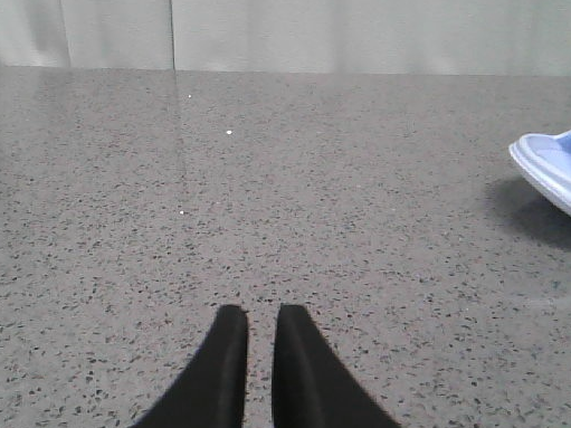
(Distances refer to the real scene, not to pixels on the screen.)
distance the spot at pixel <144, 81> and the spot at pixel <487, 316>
44.0 centimetres or so.
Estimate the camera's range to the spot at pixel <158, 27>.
It's about 58.7 centimetres away.
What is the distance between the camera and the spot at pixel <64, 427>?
Close to 19.2 centimetres.
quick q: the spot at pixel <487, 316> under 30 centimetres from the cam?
Yes
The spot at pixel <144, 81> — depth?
Maybe 57.1 centimetres.
